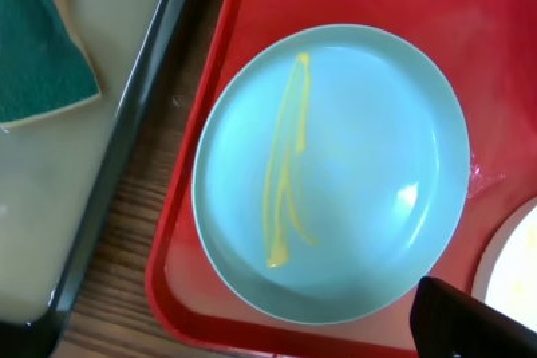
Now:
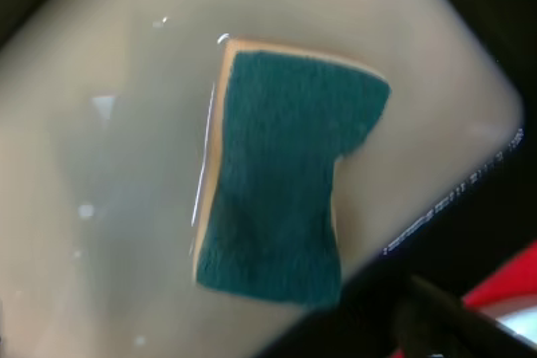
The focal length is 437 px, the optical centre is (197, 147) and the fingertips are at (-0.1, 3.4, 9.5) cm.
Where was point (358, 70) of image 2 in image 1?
out of view
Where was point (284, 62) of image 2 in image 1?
out of view
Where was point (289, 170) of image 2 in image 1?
[10, 10]
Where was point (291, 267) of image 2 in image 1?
[47, 76]
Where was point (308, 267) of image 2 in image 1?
[59, 70]
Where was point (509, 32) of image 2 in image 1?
out of view
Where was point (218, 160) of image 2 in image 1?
out of view
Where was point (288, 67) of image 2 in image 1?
out of view
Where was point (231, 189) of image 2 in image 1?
out of view
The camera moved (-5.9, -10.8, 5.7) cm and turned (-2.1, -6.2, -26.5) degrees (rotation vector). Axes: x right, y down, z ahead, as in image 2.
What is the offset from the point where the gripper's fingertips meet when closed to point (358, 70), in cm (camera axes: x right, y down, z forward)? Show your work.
Same point in image 1: out of view, so can't triangulate
Depth by eye: about 14.3 cm
Right of the camera = (x - centre x) * depth / focal length = (358 - 197) * 14.3 / 437 = 5.3 cm
Down from the camera = (y - centre y) * depth / focal length = (70 - 147) * 14.3 / 437 = -2.5 cm
Offset = (right, down, depth) - fingertips = (5.3, -2.5, 14.3) - (-0.1, 3.4, 9.5) = (5.4, -5.9, 4.8) cm
Between the fingers? no
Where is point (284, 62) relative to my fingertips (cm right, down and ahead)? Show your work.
Same point in image 1: out of view, so can't triangulate
Depth by eye: about 14.2 cm
Right of the camera = (x - centre x) * depth / focal length = (284 - 197) * 14.2 / 437 = 2.8 cm
Down from the camera = (y - centre y) * depth / focal length = (62 - 147) * 14.2 / 437 = -2.8 cm
Offset = (right, down, depth) - fingertips = (2.8, -2.8, 14.2) - (-0.1, 3.4, 9.5) = (2.9, -6.2, 4.7) cm
Between the fingers? no
